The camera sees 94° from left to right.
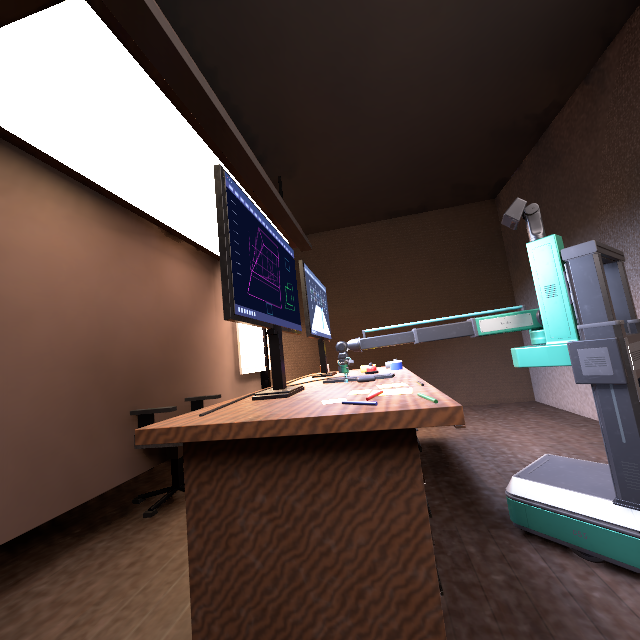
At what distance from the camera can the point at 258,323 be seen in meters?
1.323

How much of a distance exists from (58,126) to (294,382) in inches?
78.53

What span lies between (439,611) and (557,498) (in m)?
0.809

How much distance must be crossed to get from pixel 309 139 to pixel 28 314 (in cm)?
258.6

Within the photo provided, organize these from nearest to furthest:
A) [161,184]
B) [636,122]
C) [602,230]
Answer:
[161,184] < [636,122] < [602,230]

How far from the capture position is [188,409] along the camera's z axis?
2627 mm

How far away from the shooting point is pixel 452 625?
0.961 metres

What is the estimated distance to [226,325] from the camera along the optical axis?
11.444ft

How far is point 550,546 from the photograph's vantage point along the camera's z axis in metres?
1.268

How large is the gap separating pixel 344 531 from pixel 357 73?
112.21 inches

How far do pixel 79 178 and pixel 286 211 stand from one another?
4.503ft

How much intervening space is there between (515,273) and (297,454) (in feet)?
14.547

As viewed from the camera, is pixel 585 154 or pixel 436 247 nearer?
pixel 585 154

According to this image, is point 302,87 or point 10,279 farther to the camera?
point 302,87

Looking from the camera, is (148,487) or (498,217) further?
(498,217)

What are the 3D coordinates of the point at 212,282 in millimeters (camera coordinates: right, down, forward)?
(-1202, -419, 3310)

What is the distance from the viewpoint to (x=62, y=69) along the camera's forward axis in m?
1.195

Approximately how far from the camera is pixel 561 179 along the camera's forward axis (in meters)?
2.964

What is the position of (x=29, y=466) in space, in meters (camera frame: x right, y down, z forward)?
(-1.407, 0.710, 1.434)

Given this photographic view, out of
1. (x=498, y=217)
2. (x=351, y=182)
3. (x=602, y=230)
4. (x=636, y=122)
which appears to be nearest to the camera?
(x=636, y=122)

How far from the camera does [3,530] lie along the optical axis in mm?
1310

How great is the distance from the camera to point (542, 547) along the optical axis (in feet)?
4.156

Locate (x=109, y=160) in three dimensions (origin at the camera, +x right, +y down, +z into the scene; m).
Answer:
(-1.219, -0.924, 1.714)
